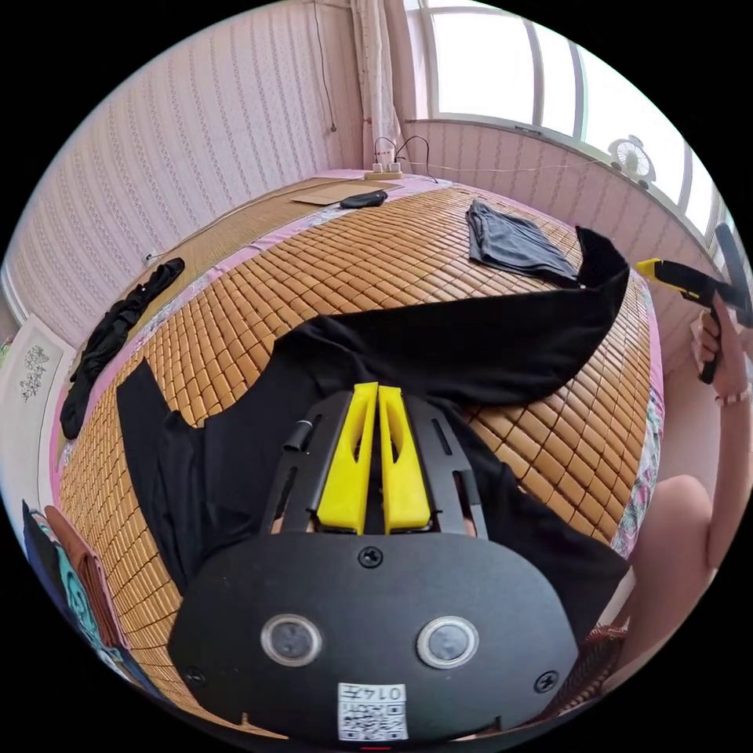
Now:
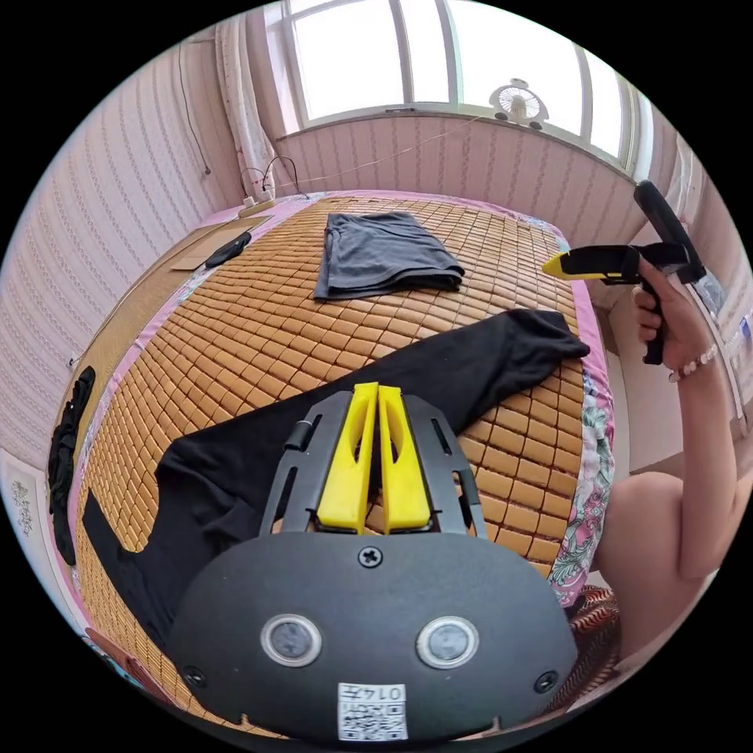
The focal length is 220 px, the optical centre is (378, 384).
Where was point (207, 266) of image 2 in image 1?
[342, 206]
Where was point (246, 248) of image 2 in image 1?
[385, 203]
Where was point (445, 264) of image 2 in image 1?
[570, 272]
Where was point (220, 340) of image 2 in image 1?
[376, 259]
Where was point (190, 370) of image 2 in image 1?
[339, 272]
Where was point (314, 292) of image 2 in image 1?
[468, 254]
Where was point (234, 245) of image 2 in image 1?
[374, 196]
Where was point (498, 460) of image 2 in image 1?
[601, 409]
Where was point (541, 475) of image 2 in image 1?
[624, 432]
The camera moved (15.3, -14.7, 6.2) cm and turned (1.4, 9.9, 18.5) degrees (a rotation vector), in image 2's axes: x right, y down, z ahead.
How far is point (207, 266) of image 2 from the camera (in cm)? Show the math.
Same point in image 1: (342, 206)
Lens distortion: too large to triangulate
Estimated depth ≈ 57.6 cm
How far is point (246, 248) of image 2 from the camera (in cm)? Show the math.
Same point in image 1: (385, 203)
Lens distortion: too large to triangulate
Estimated depth ≈ 59.8 cm
